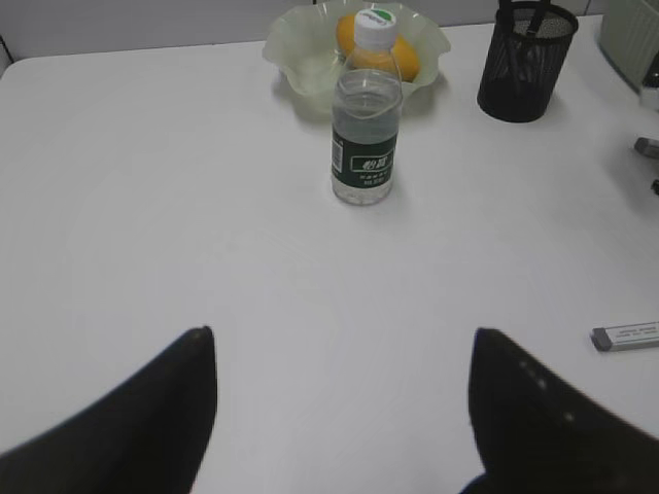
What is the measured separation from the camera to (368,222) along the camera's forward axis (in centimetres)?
46.7

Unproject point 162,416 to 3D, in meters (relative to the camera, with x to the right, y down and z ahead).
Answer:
(-0.029, 0.033, 0.089)

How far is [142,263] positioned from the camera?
1.420 ft

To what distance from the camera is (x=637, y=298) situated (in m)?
0.415

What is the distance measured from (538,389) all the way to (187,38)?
67.2cm

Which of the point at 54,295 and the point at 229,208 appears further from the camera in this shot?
the point at 229,208

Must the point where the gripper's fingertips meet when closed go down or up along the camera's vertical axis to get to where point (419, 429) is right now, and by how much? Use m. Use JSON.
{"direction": "down", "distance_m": 0.100}

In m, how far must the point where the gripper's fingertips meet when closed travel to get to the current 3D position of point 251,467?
0.243

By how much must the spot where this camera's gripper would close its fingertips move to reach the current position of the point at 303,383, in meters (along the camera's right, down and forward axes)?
(-0.022, 0.075, 0.244)

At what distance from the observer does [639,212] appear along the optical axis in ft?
1.571

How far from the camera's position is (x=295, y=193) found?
0.491 m

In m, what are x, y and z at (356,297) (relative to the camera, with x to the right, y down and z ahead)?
(0.022, 0.056, 0.412)

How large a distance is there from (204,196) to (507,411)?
1.394 feet

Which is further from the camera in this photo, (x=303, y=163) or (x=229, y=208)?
(x=303, y=163)

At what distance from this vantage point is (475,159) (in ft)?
1.729

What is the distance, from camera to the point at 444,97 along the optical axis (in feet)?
1.966

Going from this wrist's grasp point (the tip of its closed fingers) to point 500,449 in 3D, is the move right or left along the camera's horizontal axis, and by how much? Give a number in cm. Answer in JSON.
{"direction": "right", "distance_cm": 3.1}

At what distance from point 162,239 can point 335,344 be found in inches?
7.25

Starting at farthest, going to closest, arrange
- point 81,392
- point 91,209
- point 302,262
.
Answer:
point 91,209, point 302,262, point 81,392

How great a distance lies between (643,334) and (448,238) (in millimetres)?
164

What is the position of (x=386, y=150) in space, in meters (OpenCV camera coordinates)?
(0.049, -0.068, 0.437)

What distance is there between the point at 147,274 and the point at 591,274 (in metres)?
0.373

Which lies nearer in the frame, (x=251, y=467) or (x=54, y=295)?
(x=251, y=467)

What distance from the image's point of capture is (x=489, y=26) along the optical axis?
0.711 m

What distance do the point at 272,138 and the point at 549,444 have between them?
49.4cm

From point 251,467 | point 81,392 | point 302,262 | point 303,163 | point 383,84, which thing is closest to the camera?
point 251,467

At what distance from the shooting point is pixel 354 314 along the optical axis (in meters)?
0.402
